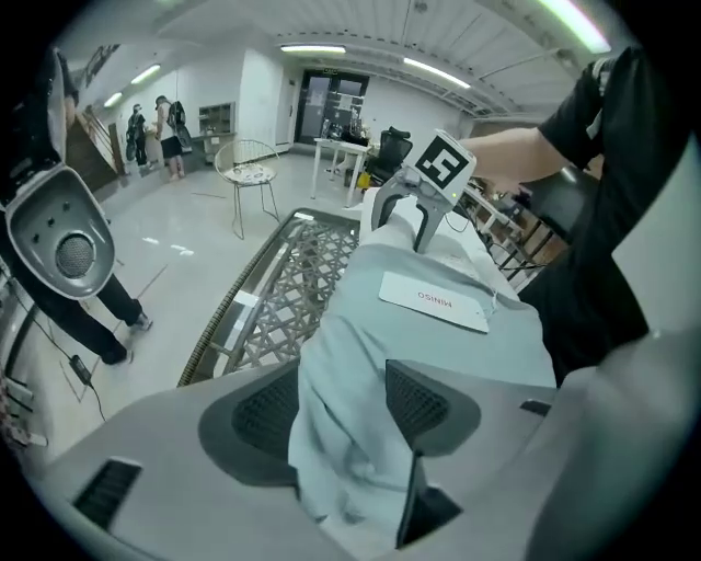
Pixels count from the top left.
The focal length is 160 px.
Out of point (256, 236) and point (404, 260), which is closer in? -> point (404, 260)
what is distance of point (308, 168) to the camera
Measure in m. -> 3.18
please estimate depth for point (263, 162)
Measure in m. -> 2.98
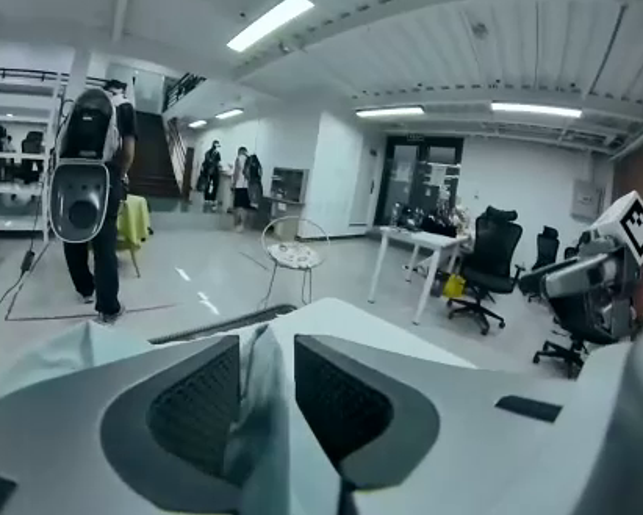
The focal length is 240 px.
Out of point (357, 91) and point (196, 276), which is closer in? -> point (196, 276)
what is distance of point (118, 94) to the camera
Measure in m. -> 0.95
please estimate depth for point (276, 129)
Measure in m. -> 4.35
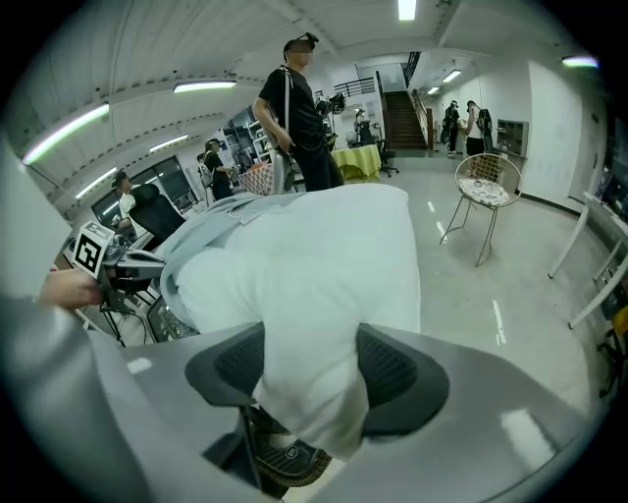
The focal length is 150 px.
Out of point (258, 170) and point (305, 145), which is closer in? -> point (305, 145)
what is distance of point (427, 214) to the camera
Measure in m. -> 1.41
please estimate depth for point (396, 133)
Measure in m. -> 3.85
